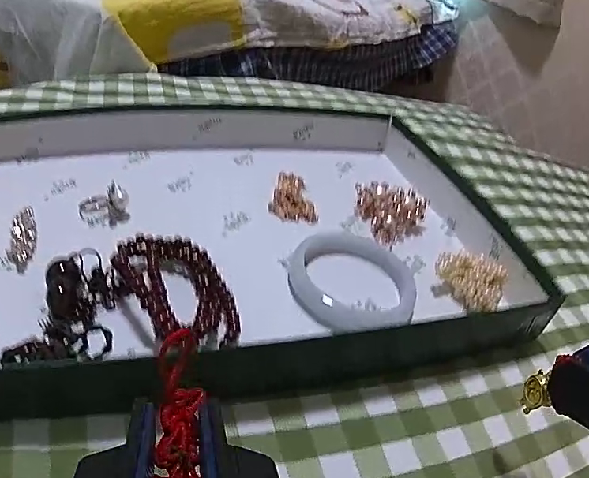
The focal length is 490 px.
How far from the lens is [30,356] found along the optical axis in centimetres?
16.4

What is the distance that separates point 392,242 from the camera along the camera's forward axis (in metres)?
0.30

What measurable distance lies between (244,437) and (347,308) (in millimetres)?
85

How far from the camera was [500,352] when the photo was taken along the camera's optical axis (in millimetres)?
247

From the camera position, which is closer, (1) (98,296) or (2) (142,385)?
(2) (142,385)

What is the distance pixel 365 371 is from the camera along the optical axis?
206 millimetres

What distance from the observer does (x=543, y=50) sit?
1.45m

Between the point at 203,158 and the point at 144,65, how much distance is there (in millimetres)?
218

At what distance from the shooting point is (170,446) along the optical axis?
4.25 inches

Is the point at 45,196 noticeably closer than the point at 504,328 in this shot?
No

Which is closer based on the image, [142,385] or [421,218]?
[142,385]

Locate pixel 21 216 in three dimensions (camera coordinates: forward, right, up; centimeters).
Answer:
(23.3, -14.5, 1.5)

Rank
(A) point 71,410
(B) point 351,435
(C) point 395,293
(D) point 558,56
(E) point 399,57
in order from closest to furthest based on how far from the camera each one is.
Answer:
(A) point 71,410, (B) point 351,435, (C) point 395,293, (E) point 399,57, (D) point 558,56

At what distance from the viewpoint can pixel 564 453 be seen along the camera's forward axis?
202 millimetres

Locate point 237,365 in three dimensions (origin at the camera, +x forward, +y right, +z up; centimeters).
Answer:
(17.0, -2.0, -4.5)

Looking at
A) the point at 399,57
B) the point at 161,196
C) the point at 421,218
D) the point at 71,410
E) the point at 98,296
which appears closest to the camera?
the point at 71,410

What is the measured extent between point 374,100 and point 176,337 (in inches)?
19.71

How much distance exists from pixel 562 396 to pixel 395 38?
45.32 inches

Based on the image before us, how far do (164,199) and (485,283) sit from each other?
0.19m

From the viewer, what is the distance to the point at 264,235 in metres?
0.27

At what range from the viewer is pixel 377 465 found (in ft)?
0.58

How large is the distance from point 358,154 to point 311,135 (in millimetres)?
43

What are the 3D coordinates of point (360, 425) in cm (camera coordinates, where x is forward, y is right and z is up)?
(19.1, 3.0, -7.6)
